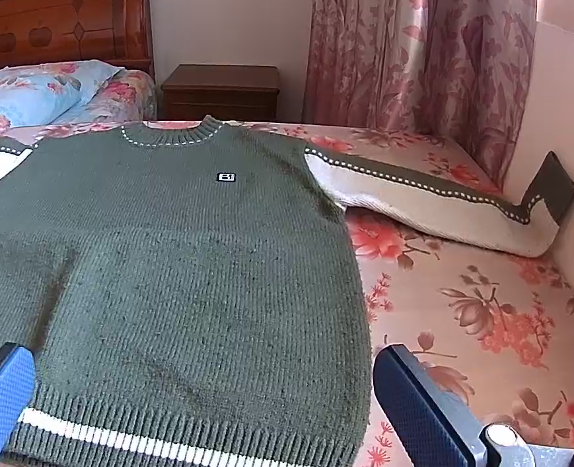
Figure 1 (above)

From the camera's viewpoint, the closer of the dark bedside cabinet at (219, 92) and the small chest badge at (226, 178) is the small chest badge.
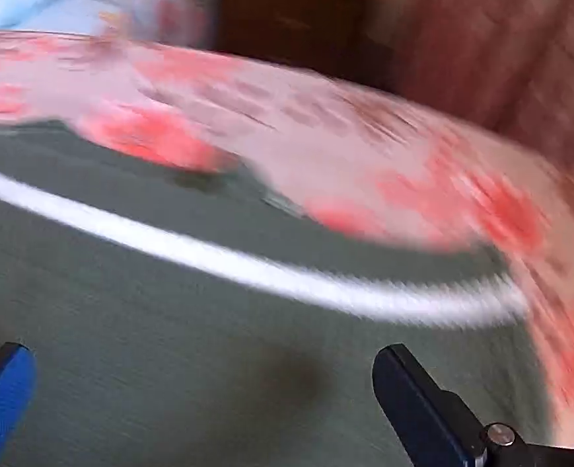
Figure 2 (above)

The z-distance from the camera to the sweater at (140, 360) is 0.124 metres.
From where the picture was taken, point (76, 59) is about 0.252 metres away.
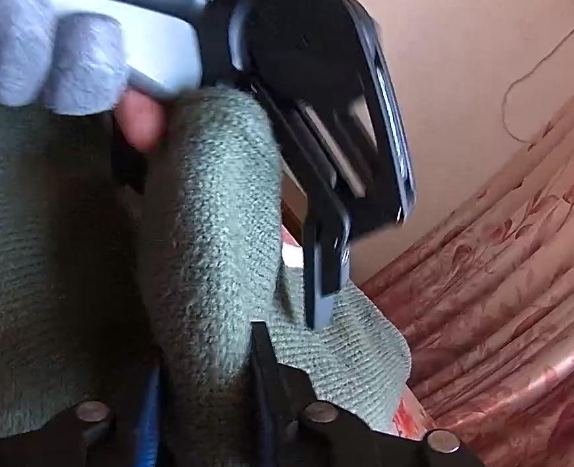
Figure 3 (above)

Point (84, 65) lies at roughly 0.083 metres from the camera.
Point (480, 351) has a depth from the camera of 0.669 metres.
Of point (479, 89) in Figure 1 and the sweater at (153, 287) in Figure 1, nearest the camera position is the sweater at (153, 287) in Figure 1.
